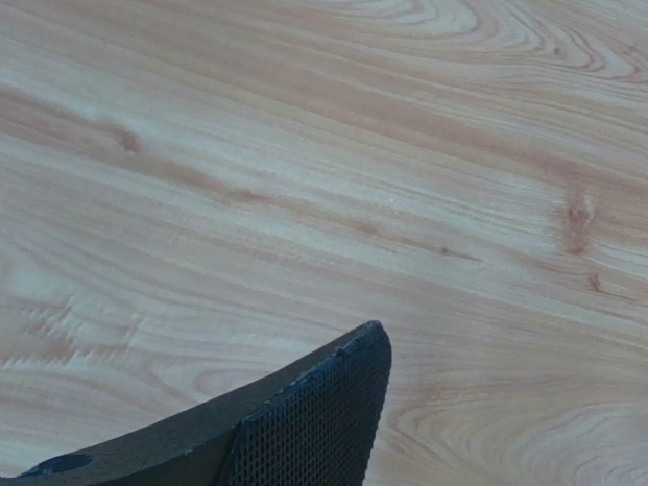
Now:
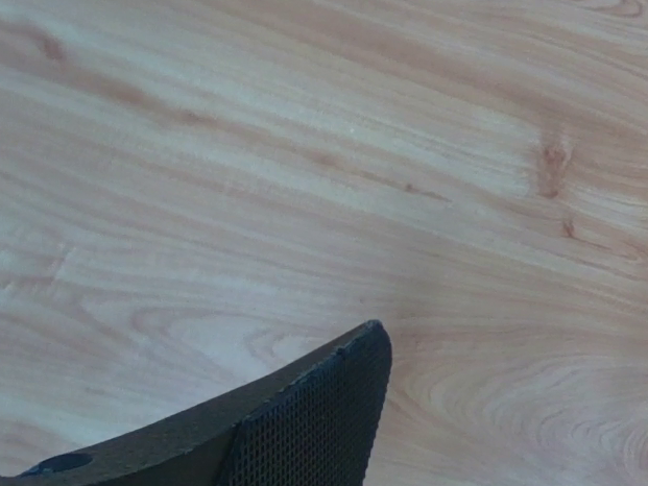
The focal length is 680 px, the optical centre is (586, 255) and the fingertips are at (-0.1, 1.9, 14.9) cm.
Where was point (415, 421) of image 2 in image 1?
[455, 470]
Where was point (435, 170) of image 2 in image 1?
[468, 233]
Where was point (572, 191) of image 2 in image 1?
[596, 247]
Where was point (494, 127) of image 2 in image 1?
[521, 190]
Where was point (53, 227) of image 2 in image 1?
[128, 300]
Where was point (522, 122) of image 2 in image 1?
[547, 185]
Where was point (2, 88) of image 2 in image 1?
[86, 178]
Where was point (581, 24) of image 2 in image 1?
[598, 93]
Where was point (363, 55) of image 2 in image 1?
[400, 132]
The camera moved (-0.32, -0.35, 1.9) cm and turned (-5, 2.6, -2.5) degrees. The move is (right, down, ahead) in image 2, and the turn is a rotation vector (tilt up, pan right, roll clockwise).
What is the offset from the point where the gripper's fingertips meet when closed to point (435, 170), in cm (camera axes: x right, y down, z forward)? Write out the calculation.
In image 1: (468, 233)
Lens distortion: small
With the camera's turn undone = (468, 233) rotated by (5, -2.6, 2.5) degrees = (437, 167)
Shift in y = 167 − 170 = -3 px, too small to triangulate
Estimated depth ≈ 31.0 cm
Right of the camera = (x − centre x) × depth / focal length = (435 − 586) × 31.0 / 680 = -6.9 cm
Down from the camera = (y − centre y) × depth / focal length = (170 − 255) × 31.0 / 680 = -3.9 cm
Offset = (right, down, depth) − fingertips = (-6.9, -3.9, 31.0) − (-0.1, 1.9, 14.9) = (-6.8, -5.8, 16.1) cm
Between the fingers? no
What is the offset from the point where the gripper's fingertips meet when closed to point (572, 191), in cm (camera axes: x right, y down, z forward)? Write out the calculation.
In image 1: (596, 247)
Lens distortion: small
With the camera's turn undone = (596, 247) rotated by (5, -2.6, 2.5) degrees = (567, 187)
Shift in x = 567 − 572 = -5 px, too small to triangulate
Estimated depth ≈ 33.0 cm
Right of the camera = (x − centre x) × depth / focal length = (572 − 586) × 33.0 / 680 = -0.7 cm
Down from the camera = (y − centre y) × depth / focal length = (191 − 255) × 33.0 / 680 = -3.1 cm
Offset = (right, down, depth) − fingertips = (-0.7, -3.1, 33.0) − (-0.1, 1.9, 14.9) = (-0.6, -5.0, 18.1) cm
Between the fingers? no
